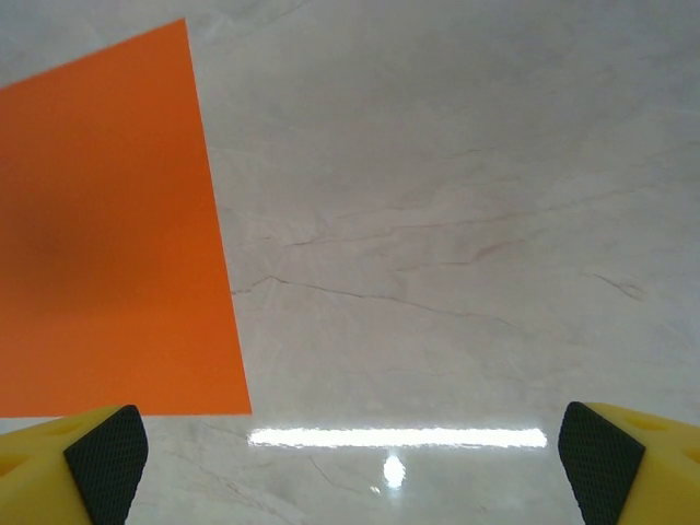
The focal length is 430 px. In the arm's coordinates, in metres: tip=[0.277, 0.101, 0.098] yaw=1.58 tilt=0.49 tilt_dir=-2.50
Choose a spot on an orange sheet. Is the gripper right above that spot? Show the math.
Orange sheet: at (117, 308)
Where the gripper would land: (415, 333)
Error right in the image ~ -0.159 m
Error up in the image ~ 0.003 m
Image right, in the arm's axes = (cos(yaw), sin(yaw)) = (cos(1.58), sin(1.58)) = (-0.009, 1.000)
Image up, in the arm's axes = (-sin(yaw), cos(yaw)) = (-1.000, -0.009)
Move = error right * image right + error up * image up = -0.159 * (-0.009, 1.000) + 0.003 * (-1.000, -0.009) = (-0.002, -0.159) m
Goal = tip + move = (0.277, 0.101) + (-0.002, -0.159) = (0.275, -0.058) m
Length of the move = sqrt((-0.002)**2 + (-0.159)**2) = 0.159 m
Lined up (within 0.02 m)? 0.159 >= 0.02, so no
